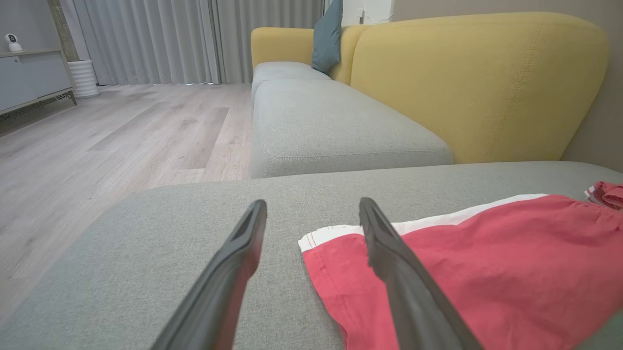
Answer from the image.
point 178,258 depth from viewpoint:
0.254 meters.
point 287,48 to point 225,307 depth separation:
2.396 meters.
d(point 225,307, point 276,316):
0.161 meters.
